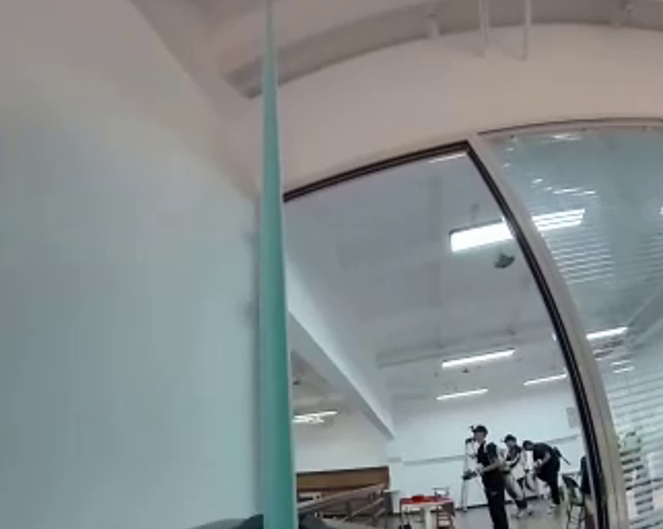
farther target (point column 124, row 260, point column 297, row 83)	point column 297, row 83
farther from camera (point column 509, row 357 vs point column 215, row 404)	point column 509, row 357
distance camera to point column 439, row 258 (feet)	12.1
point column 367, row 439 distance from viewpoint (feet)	12.4
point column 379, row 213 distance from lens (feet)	10.8
